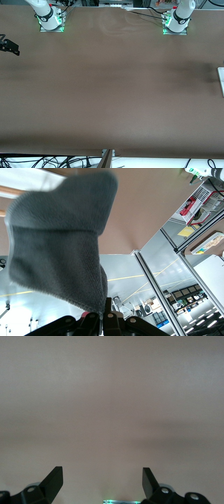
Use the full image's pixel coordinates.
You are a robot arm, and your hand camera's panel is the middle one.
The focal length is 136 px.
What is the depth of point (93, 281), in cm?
14.4
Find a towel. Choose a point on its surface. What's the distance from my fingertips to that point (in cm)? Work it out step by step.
Where the fingertips would meet: at (104, 304), depth ≈ 16.4 cm
Towel: at (59, 241), depth ≈ 16.7 cm
Forward = object depth - fingertip depth = 16.7 - 16.4 = 0.3 cm
Right of the fingertips ≈ -5.6 cm
Down from the fingertips ≈ -7.7 cm
Total distance = √(forward² + right² + down²) = √(0.3² + (-5.6)² + (-7.7)²) = 9.5 cm
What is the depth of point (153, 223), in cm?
78.0
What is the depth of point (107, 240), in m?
0.750
